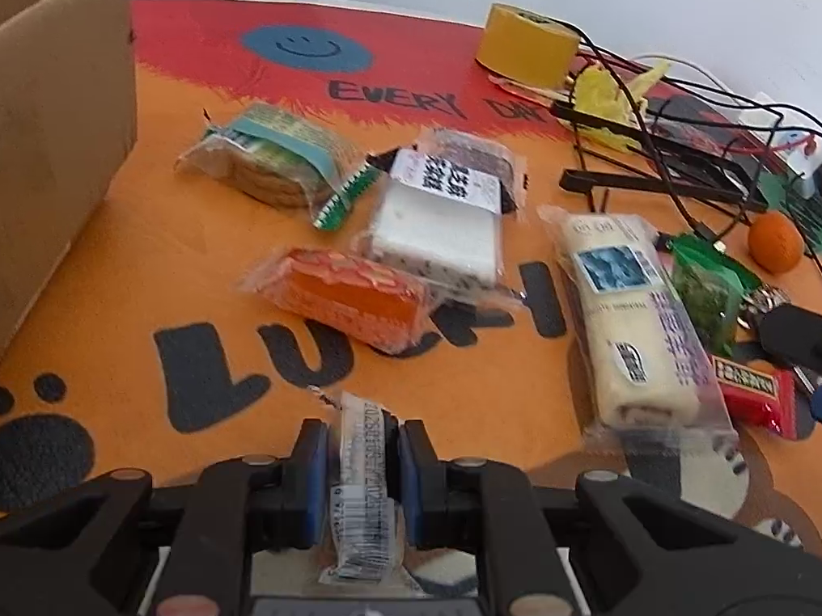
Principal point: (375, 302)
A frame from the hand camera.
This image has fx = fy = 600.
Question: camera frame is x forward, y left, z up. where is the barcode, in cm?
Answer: 13.0, 0.0, -4.1

